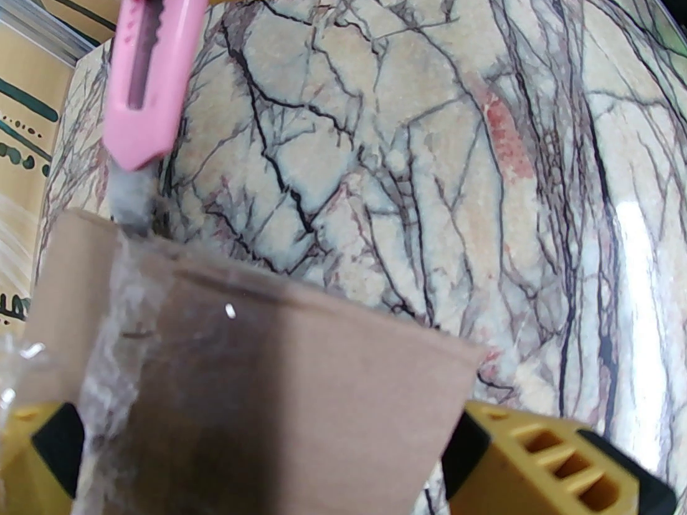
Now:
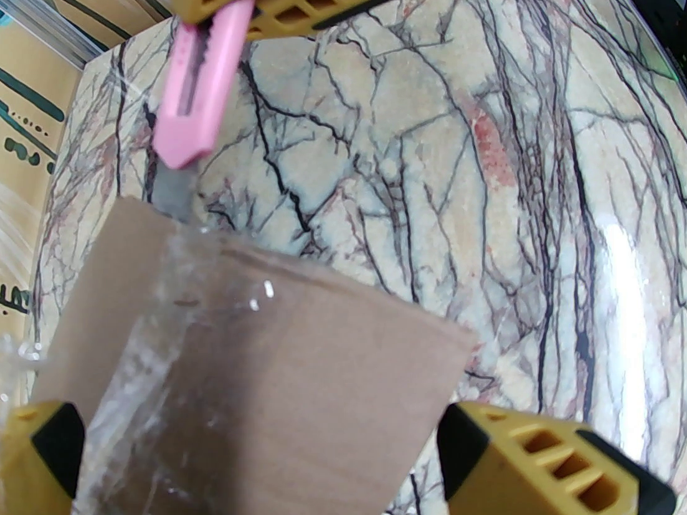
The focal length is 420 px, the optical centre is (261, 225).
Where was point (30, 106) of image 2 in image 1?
[22, 108]
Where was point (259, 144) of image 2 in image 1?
[256, 138]
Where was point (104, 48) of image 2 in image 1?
[96, 43]
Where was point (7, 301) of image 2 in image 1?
[8, 310]
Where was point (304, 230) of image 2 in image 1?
[307, 230]
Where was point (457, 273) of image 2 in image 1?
[473, 275]
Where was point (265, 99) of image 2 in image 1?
[260, 90]
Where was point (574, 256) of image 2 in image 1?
[597, 254]
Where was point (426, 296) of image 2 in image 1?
[441, 300]
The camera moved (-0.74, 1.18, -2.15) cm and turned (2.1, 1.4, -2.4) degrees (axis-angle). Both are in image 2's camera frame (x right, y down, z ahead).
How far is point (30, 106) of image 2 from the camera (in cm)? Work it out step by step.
Match in image 1: (22, 108)
Lens distortion: too large to triangulate
Depth by eye ≈ 51.4 cm
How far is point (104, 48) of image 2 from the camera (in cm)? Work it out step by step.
Match in image 1: (96, 43)
Lens distortion: too large to triangulate
Depth by eye ≈ 61.8 cm
